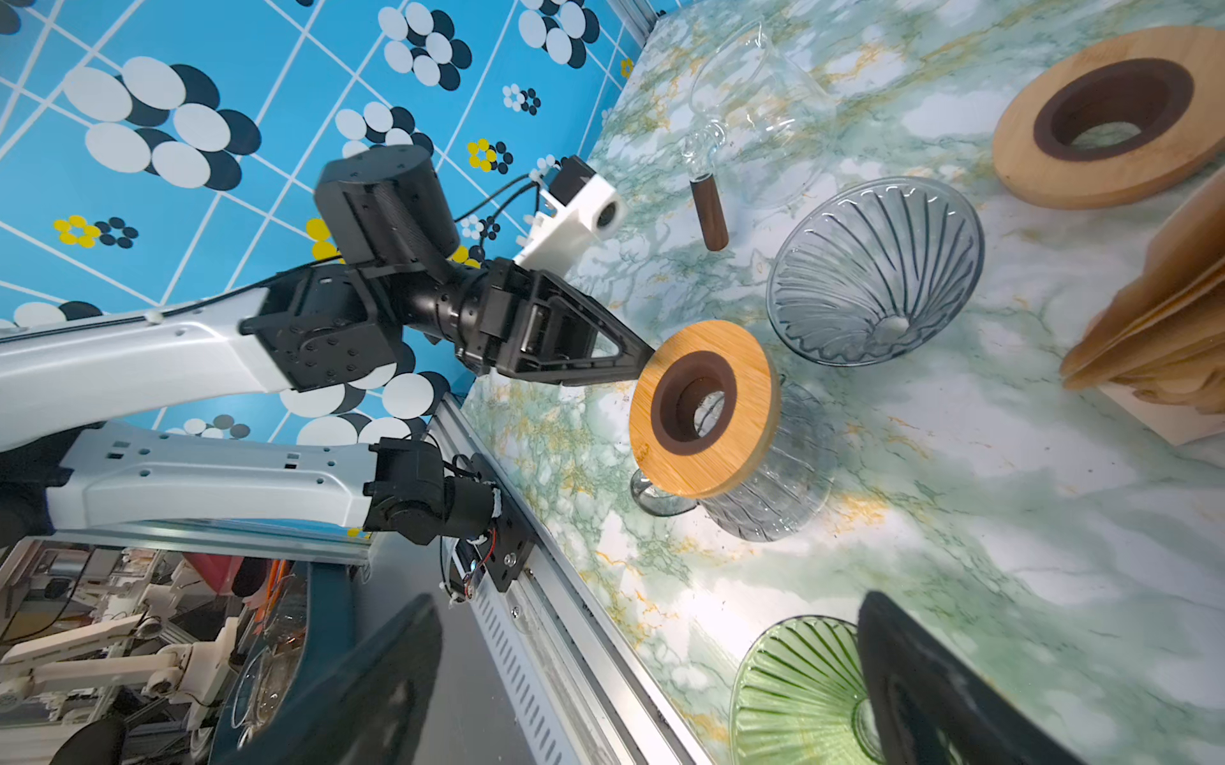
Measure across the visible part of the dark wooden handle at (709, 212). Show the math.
Actual span ≈ 6.3 cm
Opposite edges: (701, 176), (719, 250)
Span in the image = √((719 - 701)² + (250 - 176)²) = 76 px
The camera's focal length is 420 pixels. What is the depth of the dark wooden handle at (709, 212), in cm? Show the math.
Depth = focal length × actual span / span in the image = 420 × 6.3 / 76 = 34.8 cm
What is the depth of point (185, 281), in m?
0.538
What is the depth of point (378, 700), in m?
0.082
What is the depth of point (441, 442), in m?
0.711
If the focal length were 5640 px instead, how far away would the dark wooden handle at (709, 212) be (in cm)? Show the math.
Depth = focal length × actual span / span in the image = 5640 × 6.3 / 76 = 467.5 cm
